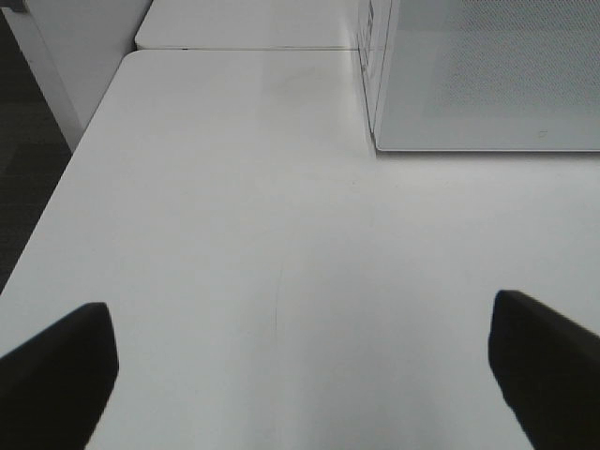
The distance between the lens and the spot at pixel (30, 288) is 42.7 cm.
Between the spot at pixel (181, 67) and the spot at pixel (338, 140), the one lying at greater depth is the spot at pixel (181, 67).
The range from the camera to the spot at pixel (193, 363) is 37.7 cm.
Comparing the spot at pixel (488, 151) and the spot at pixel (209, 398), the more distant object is the spot at pixel (488, 151).
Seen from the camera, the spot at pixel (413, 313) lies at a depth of 40.8 cm.
